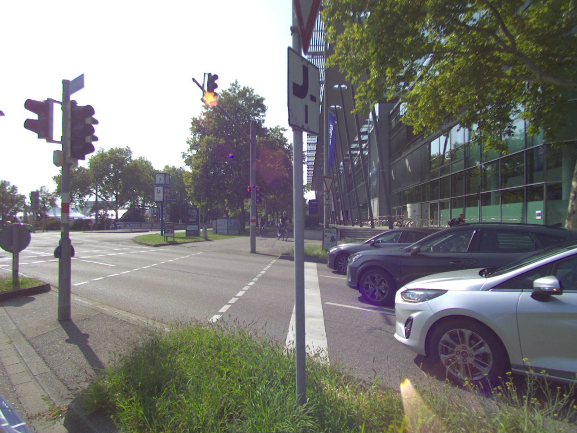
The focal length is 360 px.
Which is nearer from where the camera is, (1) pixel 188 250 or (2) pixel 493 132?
(2) pixel 493 132

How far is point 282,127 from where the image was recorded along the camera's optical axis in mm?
2013

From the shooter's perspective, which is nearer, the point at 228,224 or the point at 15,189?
the point at 228,224

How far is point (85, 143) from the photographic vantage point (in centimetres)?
529

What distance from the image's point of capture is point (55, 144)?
5.13 metres

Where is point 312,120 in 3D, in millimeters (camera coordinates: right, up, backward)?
(141, 548, -2114)

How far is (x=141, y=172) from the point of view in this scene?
72.5 m

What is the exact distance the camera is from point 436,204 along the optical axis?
34.6 meters

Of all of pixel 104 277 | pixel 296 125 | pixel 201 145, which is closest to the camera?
pixel 296 125

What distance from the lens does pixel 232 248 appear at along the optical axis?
20.9 metres

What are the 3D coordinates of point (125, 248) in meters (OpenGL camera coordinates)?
(-9.74, -1.85, -21.07)

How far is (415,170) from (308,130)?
41323 millimetres

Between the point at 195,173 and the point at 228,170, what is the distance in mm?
3789

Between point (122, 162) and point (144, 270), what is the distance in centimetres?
7145

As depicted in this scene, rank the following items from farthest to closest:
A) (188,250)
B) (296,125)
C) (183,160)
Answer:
(183,160) → (188,250) → (296,125)

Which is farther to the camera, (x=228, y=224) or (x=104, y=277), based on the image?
(x=228, y=224)

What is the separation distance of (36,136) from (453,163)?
30.9m

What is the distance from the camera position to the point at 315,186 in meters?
2.09

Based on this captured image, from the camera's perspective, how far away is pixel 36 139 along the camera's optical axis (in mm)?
5023

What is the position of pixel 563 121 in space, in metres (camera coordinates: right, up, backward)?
(9.55, 3.21, -12.92)

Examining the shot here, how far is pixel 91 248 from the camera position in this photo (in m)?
20.3

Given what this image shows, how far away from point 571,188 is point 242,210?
3274 centimetres

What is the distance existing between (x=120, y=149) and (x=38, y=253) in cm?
6583
